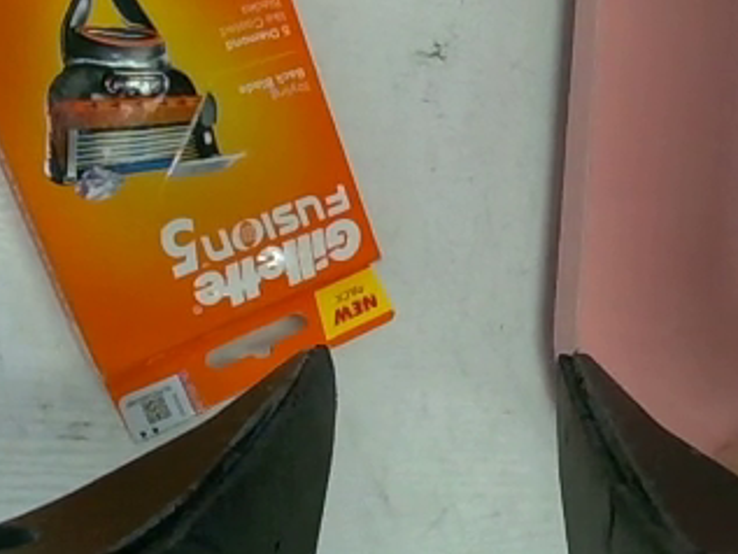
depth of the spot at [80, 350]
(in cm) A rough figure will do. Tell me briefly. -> The camera is 30 cm from the spot at [80, 350].
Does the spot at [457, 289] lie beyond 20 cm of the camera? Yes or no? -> Yes
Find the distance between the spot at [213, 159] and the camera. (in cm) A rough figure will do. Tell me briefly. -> I'd say 29 cm.
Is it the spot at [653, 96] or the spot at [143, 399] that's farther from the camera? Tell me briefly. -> I think the spot at [653, 96].
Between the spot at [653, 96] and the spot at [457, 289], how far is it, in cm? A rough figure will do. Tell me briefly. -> Best guess: 12 cm.
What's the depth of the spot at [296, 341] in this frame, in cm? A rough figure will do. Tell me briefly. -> 31 cm or so.
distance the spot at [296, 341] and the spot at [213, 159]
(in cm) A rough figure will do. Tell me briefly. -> About 7 cm apart.
